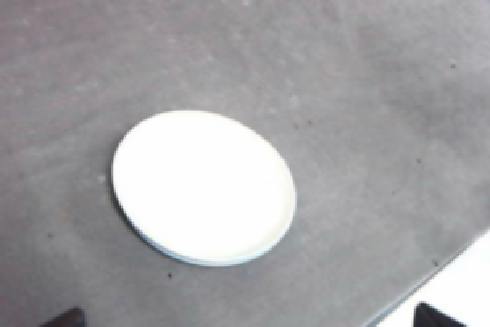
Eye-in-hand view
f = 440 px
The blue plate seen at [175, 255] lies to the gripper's left.
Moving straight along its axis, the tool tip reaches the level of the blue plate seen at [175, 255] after 305 mm.
